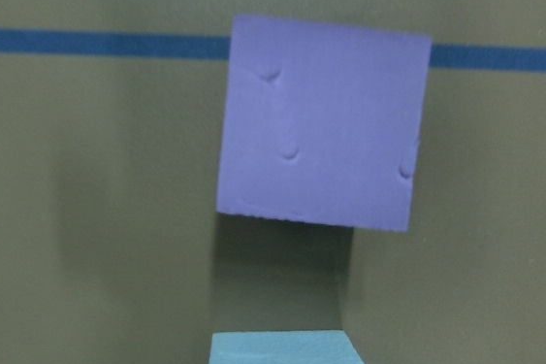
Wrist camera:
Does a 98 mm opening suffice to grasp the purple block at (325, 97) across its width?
Yes.

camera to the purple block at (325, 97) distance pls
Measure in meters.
0.137 m.

